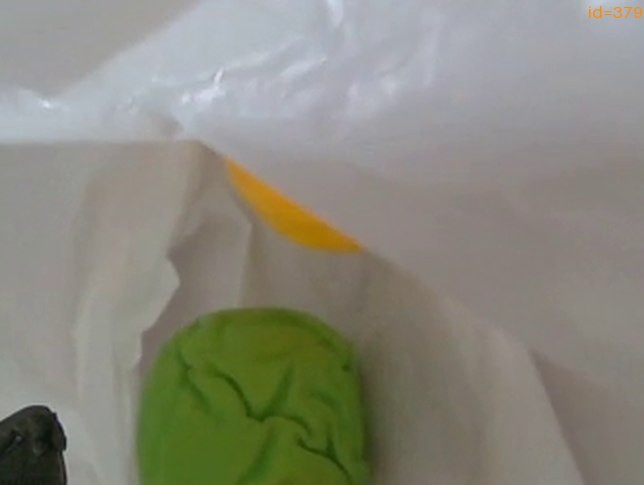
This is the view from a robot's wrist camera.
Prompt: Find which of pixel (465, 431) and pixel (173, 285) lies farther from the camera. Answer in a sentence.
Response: That's pixel (173, 285).

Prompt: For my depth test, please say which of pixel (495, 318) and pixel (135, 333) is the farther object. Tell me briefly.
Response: Pixel (135, 333), by depth.

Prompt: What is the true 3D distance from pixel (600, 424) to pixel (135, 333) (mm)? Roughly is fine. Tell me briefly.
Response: Around 210 millimeters, point to point.

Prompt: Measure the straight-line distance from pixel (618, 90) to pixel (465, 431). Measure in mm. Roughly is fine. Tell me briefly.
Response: About 108 millimeters.

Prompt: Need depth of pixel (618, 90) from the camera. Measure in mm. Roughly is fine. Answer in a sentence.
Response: I'd say 188 millimeters.

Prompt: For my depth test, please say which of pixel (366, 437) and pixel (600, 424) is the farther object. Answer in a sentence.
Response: My answer is pixel (366, 437).

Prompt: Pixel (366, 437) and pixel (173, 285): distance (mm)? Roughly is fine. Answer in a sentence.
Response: I get 125 millimeters.

